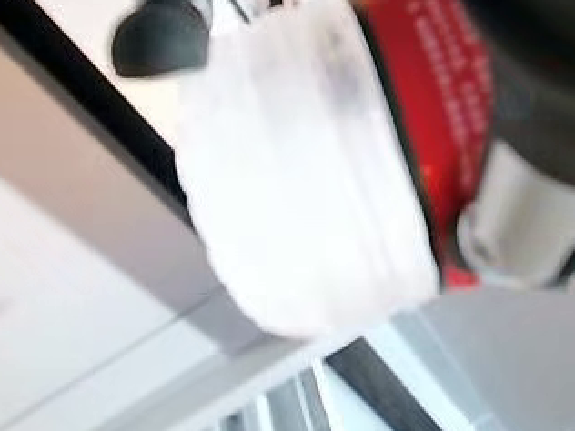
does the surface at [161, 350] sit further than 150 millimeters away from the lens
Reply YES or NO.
YES

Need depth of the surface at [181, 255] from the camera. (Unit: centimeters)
29.0

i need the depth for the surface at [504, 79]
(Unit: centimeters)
6.6

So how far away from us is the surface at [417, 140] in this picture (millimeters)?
99

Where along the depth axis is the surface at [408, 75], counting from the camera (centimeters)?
9.7

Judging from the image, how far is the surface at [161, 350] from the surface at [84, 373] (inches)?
1.6

